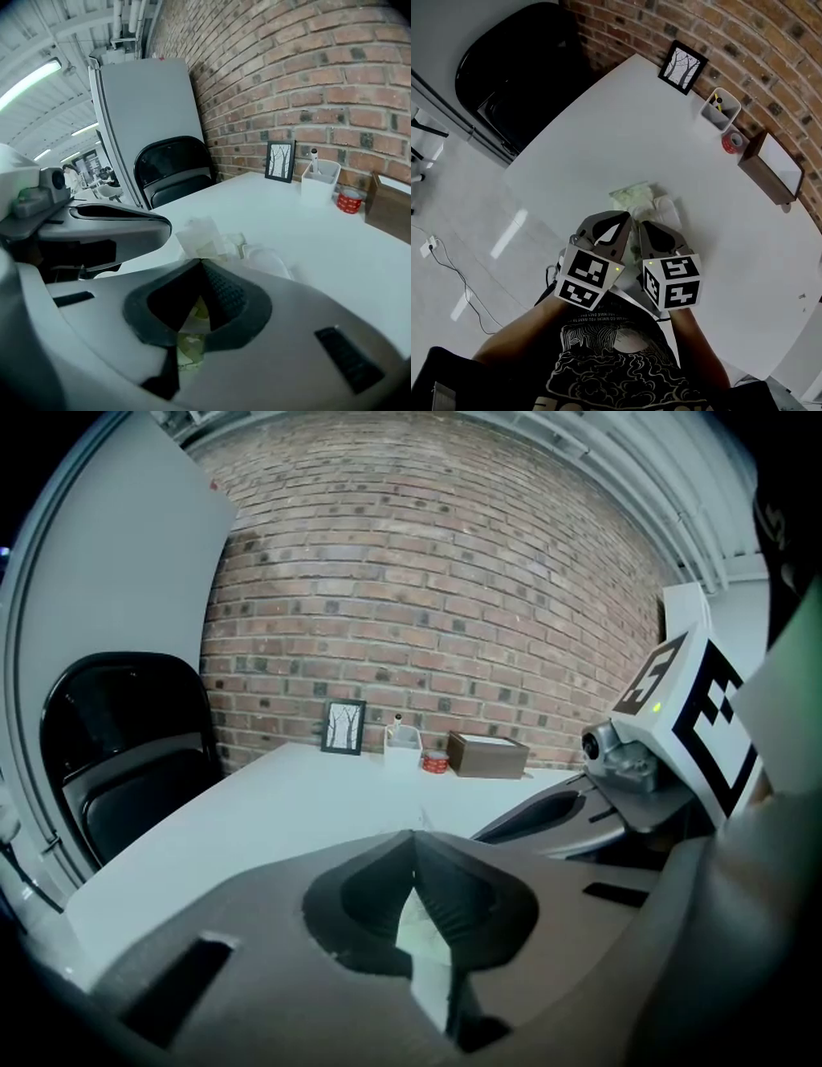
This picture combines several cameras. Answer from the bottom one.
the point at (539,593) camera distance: 0.494 m
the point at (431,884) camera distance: 0.086 m
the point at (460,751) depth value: 0.480 m
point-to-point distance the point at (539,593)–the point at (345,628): 0.645 m
